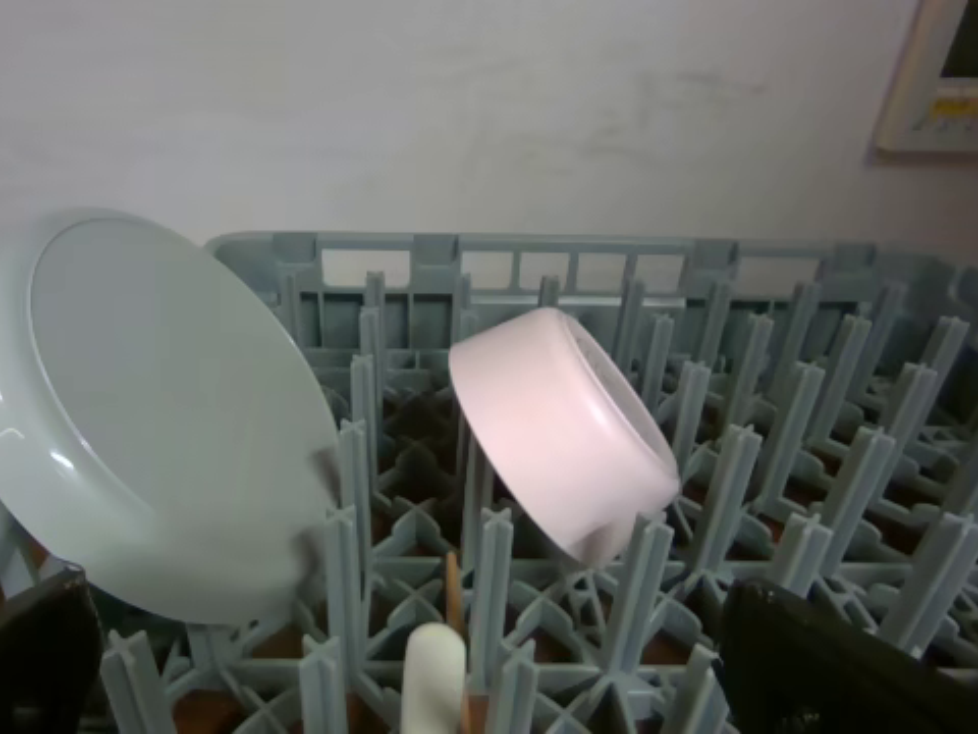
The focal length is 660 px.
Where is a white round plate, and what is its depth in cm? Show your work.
Pixel: (145, 425)
Endpoints: (23, 235), (271, 609)
Apparent size = sqrt((271 - 23)^2 + (609 - 235)^2) = 449 px
Physical size: about 15.4 cm
Depth = focal length * physical size / apparent size = 660 * 15.4 / 449 = 22.6 cm
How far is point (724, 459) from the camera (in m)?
0.277
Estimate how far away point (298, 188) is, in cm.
59.5
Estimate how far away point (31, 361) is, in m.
0.193
